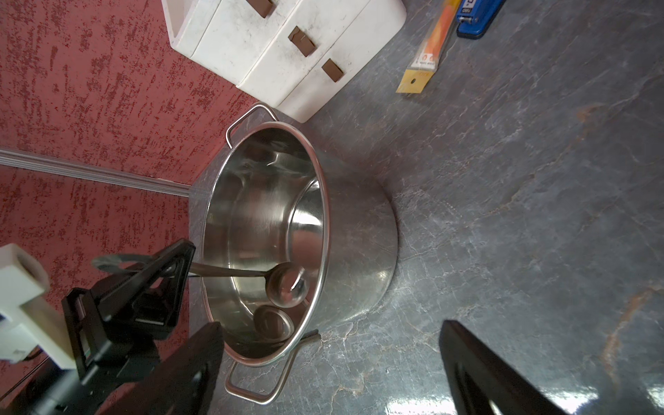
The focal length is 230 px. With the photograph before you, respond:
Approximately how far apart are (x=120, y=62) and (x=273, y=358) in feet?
2.186

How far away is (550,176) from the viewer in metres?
0.240

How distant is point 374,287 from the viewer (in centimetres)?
28.7

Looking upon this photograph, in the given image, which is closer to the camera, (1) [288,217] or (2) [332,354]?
(2) [332,354]

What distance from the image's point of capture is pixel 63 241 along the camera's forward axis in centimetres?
64.3

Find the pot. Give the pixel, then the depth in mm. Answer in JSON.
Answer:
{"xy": [359, 233], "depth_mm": 242}

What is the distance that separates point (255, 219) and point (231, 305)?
136 millimetres

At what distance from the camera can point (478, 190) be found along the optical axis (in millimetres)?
280

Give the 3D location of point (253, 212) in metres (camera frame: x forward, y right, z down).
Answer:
(0.412, -0.132, 0.013)

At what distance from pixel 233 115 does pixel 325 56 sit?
436 millimetres

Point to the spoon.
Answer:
[251, 275]

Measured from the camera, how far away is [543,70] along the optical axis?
10.07 inches

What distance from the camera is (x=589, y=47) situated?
0.235 metres

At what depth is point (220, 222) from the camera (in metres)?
0.380

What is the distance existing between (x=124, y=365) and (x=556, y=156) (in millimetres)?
430

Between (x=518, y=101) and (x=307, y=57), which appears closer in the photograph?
(x=518, y=101)

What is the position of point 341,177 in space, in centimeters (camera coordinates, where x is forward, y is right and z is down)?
(24.7, 1.5, -2.6)

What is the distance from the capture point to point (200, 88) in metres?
0.615
